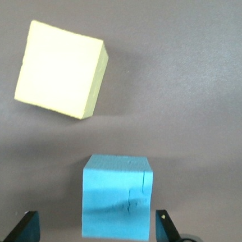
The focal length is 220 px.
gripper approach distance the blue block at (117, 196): 0.020 metres
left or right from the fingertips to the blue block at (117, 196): right
